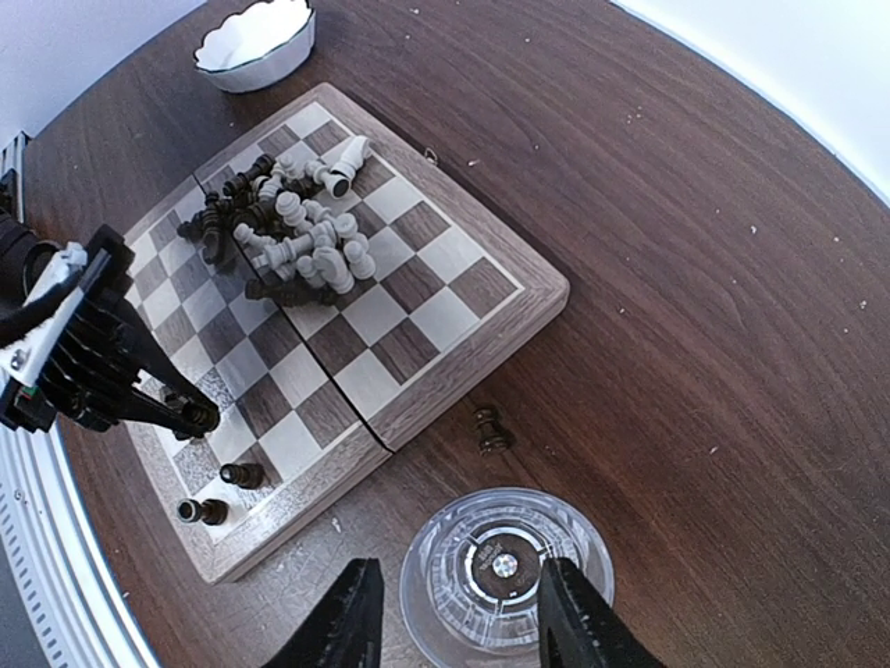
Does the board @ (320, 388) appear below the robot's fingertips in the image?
No.
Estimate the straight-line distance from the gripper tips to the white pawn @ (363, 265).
Approximately 22.0 cm.
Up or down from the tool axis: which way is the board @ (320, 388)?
Down.
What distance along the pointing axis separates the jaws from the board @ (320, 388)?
Approximately 16.8 cm.
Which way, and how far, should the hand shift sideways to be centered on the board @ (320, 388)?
Left: 7.9 cm.
